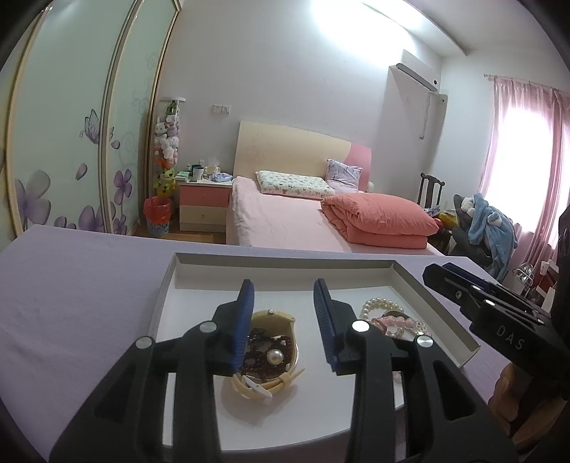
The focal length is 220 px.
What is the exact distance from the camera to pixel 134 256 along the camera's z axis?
25.7cm

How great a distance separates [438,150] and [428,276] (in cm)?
326.0

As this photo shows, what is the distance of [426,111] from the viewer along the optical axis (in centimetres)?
221.6

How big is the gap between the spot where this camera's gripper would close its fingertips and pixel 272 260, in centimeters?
13.9

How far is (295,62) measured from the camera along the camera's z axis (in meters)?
1.698

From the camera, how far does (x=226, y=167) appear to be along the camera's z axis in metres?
2.012

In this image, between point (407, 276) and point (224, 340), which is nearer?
point (224, 340)

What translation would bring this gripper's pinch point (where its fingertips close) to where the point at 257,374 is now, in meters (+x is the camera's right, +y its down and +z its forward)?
(-0.020, 0.071, 0.007)

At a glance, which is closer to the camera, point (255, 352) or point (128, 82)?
point (255, 352)

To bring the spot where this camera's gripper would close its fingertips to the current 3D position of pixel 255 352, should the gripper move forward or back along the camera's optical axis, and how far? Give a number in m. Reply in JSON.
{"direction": "forward", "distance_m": 0.029}

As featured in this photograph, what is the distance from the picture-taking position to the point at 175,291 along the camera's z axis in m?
0.216

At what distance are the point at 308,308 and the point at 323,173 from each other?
211.2 centimetres

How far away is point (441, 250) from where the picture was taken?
6.785 ft

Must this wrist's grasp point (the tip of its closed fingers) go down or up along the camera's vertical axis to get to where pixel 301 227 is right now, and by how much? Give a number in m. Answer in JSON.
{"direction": "up", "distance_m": 0.061}

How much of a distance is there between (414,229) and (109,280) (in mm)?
1433

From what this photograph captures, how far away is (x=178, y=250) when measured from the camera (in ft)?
0.977

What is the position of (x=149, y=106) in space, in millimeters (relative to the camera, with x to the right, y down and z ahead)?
(-1238, -1160, 1481)

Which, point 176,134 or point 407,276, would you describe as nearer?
point 407,276

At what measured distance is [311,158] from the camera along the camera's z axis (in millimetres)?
2108

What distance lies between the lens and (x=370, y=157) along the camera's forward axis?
225.4 centimetres

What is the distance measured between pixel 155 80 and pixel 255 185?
56.96 inches

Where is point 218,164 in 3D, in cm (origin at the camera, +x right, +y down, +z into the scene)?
(-58.9, -61.1, 183.0)

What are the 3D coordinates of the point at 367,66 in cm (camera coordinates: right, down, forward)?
(95.2, -189.5, 182.9)

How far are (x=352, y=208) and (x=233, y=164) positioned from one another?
1310mm

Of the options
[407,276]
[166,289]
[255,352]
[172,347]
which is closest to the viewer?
[172,347]

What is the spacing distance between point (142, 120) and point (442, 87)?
3797 mm

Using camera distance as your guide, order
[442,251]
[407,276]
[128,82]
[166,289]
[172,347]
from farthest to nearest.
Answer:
[442,251]
[128,82]
[407,276]
[166,289]
[172,347]
